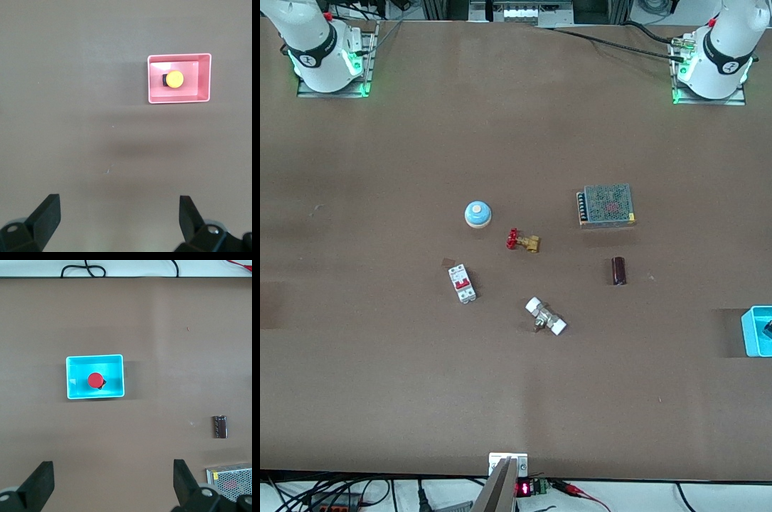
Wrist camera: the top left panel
### i wonder if the pink bin at (205, 78) is wider than 30 centimeters
No

### Guess how far the pink bin at (205, 78) is from the lens. Round it.
About 49 centimeters

